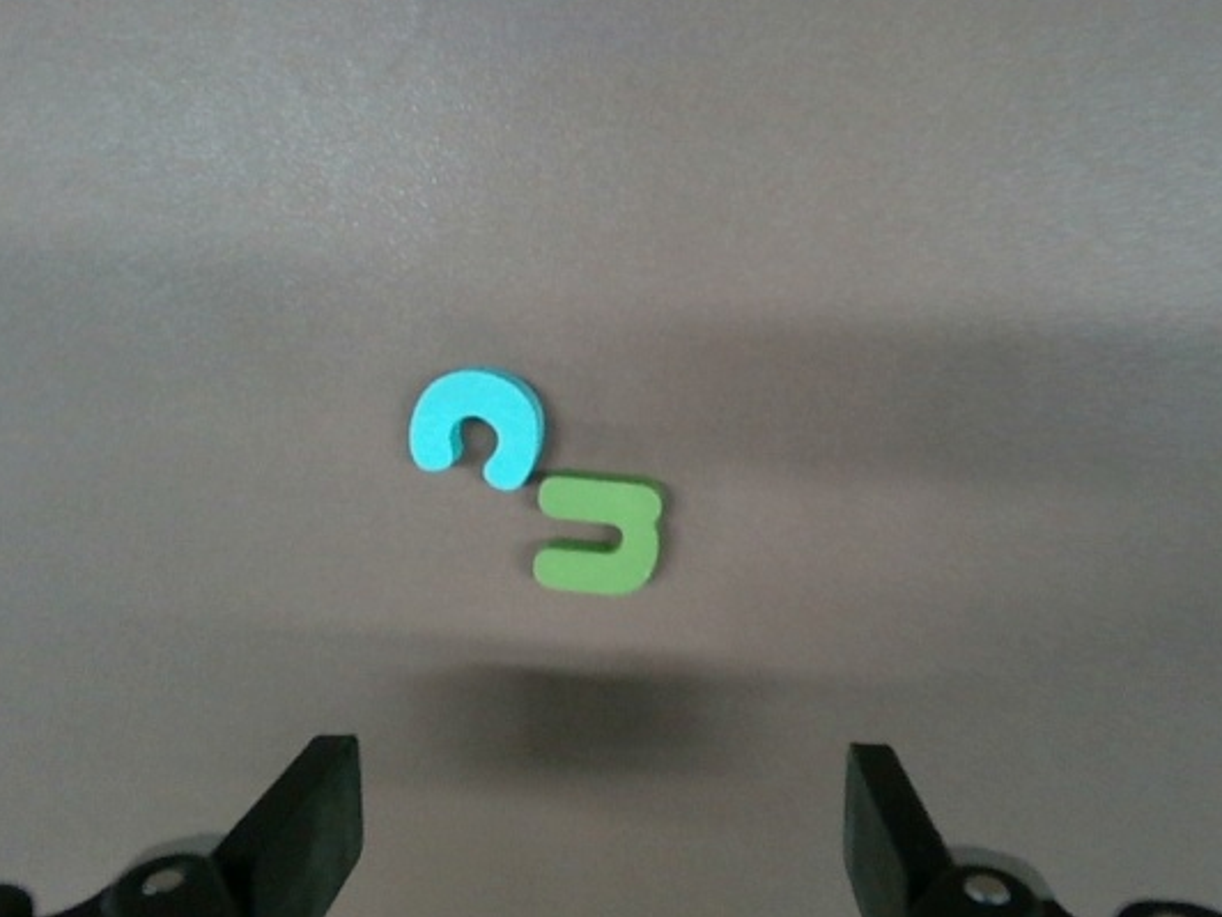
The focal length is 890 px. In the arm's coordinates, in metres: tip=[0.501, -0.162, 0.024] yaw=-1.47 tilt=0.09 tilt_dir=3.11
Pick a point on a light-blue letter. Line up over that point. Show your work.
Light-blue letter: at (515, 421)
Going straight down, the gripper lands at: (613, 716)
Gap right in the picture ≈ -0.017 m
Gap up in the picture ≈ 0.067 m
Picture right, in the arm's axes = (cos(yaw), sin(yaw)) = (cos(-1.47), sin(-1.47)) = (0.101, -0.995)
Picture up, in the arm's axes = (-sin(yaw), cos(yaw)) = (0.995, 0.101)
Move = gap right × picture right + gap up × picture up = -0.017 × (0.101, -0.995) + 0.067 × (0.995, 0.101) = (0.065, 0.024) m
Goal = tip + move = (0.501, -0.162) + (0.065, 0.024) = (0.566, -0.138) m
Length of the move = √(0.065² + 0.024²) = 0.069 m
Lined up to begin with (within 0.02 m)? 0.069 ≥ 0.02, so no
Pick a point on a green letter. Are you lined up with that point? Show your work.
Green letter: at (639, 538)
Going straight down, the gripper lands at: (613, 716)
Gap right in the picture ≈ 0.006 m
Gap up in the picture ≈ 0.043 m
Picture right, in the arm's axes = (cos(yaw), sin(yaw)) = (cos(-1.47), sin(-1.47)) = (0.101, -0.995)
Picture up, in the arm's axes = (-sin(yaw), cos(yaw)) = (0.995, 0.101)
Move = gap right × picture right + gap up × picture up = 0.006 × (0.101, -0.995) + 0.043 × (0.995, 0.101) = (0.043, -0.002) m
Goal = tip + move = (0.501, -0.162) + (0.043, -0.002) = (0.544, -0.164) m
Length of the move = √(0.043² + (-0.002)²) = 0.043 m
Lined up (within 0.02 m)? 0.043 ≥ 0.02, so no
